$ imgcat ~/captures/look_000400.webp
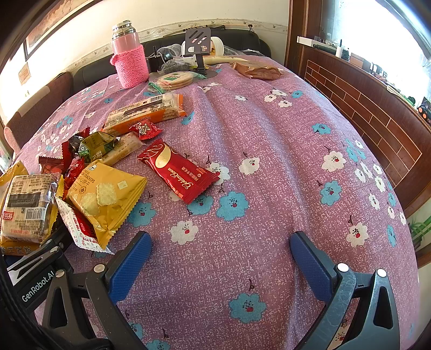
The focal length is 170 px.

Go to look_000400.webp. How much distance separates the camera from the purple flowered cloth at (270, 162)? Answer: about 0.143 m
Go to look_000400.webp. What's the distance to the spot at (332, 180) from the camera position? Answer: about 0.124 m
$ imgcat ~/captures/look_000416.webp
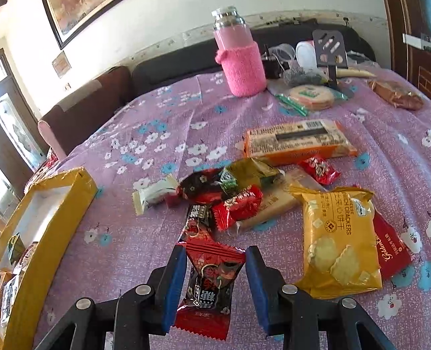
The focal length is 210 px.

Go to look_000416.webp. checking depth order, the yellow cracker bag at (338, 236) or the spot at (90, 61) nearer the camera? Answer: the yellow cracker bag at (338, 236)
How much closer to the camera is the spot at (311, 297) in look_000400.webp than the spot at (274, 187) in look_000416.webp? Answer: 0.095 m
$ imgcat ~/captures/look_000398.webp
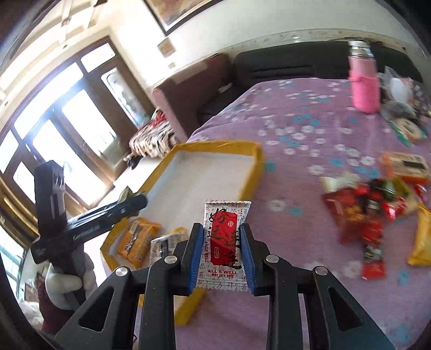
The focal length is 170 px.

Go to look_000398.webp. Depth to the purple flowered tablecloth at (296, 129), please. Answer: about 0.322 m
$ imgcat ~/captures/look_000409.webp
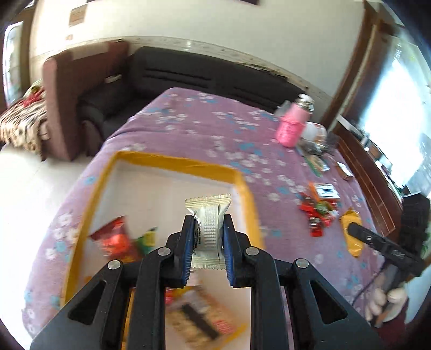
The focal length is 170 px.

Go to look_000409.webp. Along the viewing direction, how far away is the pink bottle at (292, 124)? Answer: about 0.454 m
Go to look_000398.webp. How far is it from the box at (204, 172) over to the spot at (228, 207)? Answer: about 0.222 m
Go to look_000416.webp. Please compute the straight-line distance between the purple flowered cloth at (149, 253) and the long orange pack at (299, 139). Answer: about 0.188 m
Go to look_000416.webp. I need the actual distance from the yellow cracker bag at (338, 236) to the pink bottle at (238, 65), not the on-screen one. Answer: about 0.338 m
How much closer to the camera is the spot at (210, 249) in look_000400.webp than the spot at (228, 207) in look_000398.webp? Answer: 0.028 m
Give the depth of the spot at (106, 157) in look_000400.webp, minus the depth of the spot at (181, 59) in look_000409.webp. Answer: -1.061 m
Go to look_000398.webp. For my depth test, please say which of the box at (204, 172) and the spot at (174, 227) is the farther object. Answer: the box at (204, 172)
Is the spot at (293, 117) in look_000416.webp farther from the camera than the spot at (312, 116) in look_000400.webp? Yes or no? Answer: yes
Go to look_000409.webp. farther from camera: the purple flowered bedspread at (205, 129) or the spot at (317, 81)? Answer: the spot at (317, 81)
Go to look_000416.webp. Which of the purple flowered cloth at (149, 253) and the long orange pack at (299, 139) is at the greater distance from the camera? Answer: the long orange pack
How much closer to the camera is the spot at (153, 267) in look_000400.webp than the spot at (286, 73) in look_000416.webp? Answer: 0.257 m
